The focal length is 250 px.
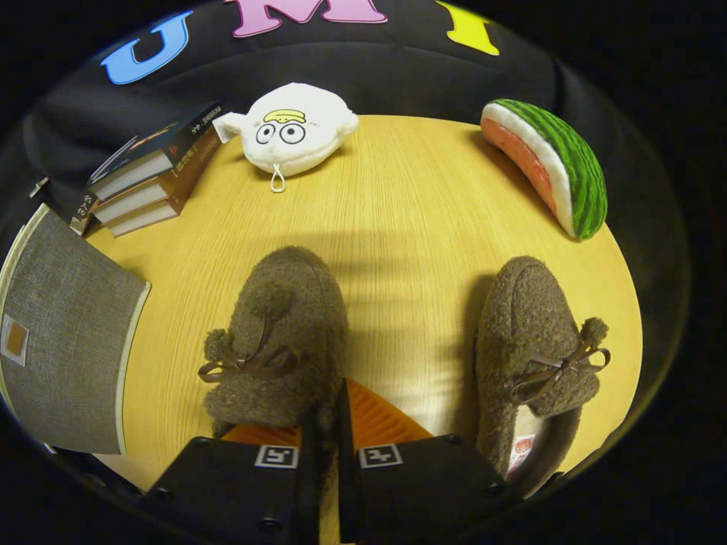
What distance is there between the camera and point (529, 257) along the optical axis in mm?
155

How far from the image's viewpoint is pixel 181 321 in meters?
0.188

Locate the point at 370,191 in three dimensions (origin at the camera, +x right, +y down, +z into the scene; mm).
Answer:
(11, -108, 274)

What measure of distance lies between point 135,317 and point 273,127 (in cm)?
29.6

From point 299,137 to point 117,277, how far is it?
0.266 metres

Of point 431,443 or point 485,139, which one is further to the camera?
point 485,139

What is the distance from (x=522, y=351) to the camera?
11.0 centimetres

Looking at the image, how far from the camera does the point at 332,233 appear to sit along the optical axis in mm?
239

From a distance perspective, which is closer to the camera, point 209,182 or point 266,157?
point 266,157

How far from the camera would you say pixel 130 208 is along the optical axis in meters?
0.222

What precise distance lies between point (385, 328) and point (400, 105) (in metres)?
0.641

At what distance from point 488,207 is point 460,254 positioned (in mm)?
97

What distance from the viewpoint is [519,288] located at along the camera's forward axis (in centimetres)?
13.8

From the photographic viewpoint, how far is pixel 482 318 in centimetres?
15.2

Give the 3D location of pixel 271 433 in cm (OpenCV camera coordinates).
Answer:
(-3.7, 8.0, 8.0)

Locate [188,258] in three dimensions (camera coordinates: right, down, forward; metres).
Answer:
(-0.197, -0.021, 0.231)

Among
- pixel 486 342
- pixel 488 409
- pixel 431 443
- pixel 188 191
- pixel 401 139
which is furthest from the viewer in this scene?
pixel 401 139

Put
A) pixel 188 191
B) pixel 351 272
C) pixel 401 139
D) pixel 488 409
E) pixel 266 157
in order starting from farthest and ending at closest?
pixel 401 139 > pixel 188 191 > pixel 266 157 > pixel 351 272 > pixel 488 409

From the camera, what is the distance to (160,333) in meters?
0.179

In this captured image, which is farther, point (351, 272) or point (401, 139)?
point (401, 139)

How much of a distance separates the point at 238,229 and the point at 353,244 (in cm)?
13.3

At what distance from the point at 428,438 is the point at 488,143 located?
496 mm

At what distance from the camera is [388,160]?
0.311 metres
